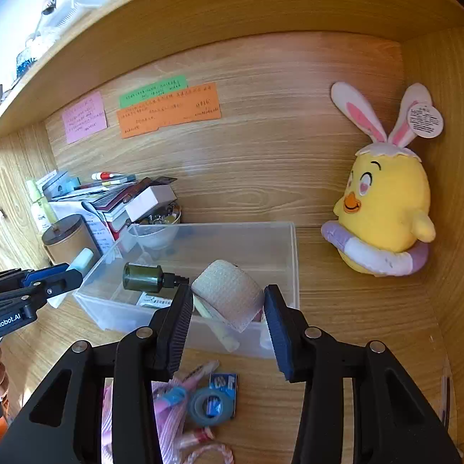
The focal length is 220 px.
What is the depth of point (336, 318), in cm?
23.0
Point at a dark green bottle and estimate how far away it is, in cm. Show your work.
Pixel: (145, 277)
Edge pixels: (154, 293), (156, 266)
Apparent size = √((156 − 154)² + (293 − 266)²) = 27 px
Actual size ≈ 3.8 cm
Depth = focal length × actual size ÷ apparent size = 220 × 3.8 ÷ 27 = 31.0 cm
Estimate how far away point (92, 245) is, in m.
0.360
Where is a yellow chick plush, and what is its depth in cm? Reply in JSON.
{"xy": [384, 221], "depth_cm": 20.0}
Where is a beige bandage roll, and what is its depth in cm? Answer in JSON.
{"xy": [227, 293], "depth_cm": 10.8}
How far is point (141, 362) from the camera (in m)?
0.063
